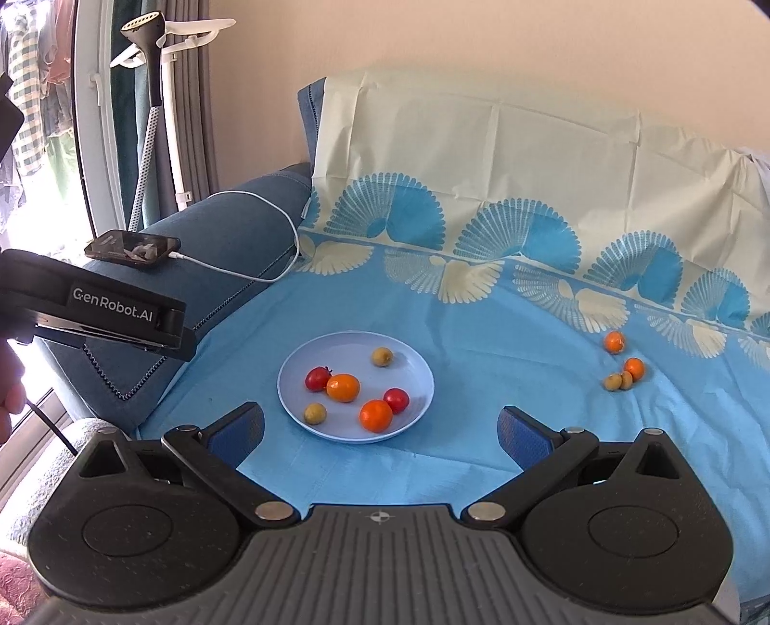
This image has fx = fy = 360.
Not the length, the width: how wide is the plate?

19.2 cm

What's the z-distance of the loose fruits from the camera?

45.3 cm

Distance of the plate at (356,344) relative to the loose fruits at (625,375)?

41.1 cm

